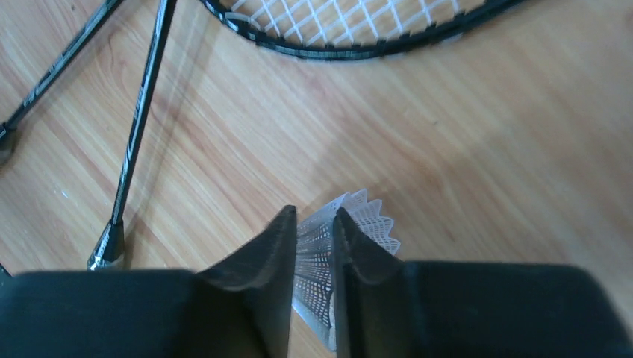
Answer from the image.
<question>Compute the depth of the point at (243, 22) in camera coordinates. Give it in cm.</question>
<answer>That's 14.1 cm.</answer>
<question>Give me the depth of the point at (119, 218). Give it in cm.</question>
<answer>22.3 cm or so.</answer>
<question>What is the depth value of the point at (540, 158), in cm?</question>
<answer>Roughly 11.9 cm from the viewpoint.</answer>
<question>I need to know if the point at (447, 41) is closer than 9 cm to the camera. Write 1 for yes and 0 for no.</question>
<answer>0</answer>
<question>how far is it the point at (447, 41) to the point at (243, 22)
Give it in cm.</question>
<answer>About 8.6 cm apart.</answer>
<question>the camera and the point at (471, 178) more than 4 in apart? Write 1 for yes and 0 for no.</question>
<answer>1</answer>
